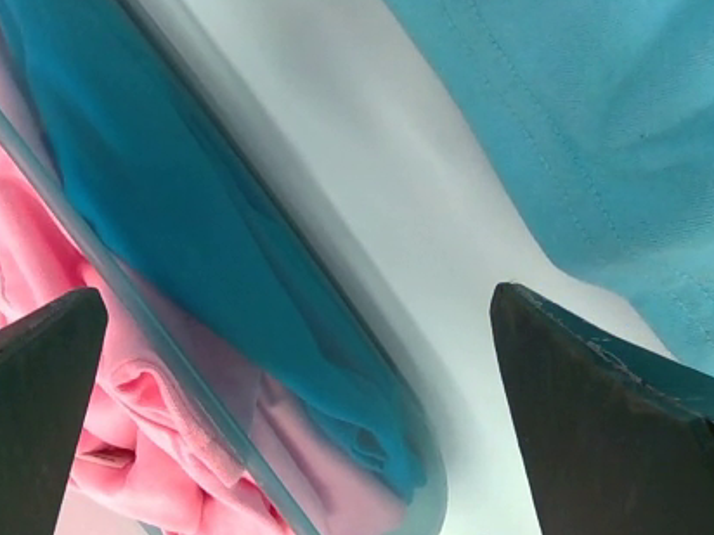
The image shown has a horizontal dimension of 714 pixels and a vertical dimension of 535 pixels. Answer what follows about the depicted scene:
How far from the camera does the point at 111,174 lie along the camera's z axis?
7.82 inches

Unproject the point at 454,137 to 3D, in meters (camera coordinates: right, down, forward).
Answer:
(0.025, -0.034, 0.176)

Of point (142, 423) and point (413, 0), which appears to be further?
point (142, 423)

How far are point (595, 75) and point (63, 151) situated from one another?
0.149 metres

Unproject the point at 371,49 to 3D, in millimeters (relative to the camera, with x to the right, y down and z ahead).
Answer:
(4, -58, 176)

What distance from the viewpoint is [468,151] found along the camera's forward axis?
0.175m

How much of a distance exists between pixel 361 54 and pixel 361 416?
0.120 m

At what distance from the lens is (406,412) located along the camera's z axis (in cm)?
25.2

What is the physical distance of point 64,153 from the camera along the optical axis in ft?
0.646

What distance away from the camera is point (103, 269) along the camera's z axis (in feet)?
0.581

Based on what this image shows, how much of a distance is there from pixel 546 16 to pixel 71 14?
0.152m

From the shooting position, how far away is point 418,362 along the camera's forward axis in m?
0.250

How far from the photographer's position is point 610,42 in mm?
134

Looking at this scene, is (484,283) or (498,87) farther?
(484,283)

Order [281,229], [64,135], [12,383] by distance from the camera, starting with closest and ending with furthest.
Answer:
[12,383]
[64,135]
[281,229]

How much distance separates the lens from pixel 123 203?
19.7cm

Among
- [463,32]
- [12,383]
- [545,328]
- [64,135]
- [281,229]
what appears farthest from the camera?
[281,229]

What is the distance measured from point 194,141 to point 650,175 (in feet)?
0.464

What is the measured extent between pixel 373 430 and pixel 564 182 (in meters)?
0.117

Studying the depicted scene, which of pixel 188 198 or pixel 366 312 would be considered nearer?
pixel 188 198

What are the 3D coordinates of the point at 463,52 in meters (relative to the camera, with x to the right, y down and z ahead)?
(0.024, -0.050, 0.155)

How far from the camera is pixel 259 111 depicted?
22.4 cm

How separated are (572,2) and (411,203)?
0.081 meters
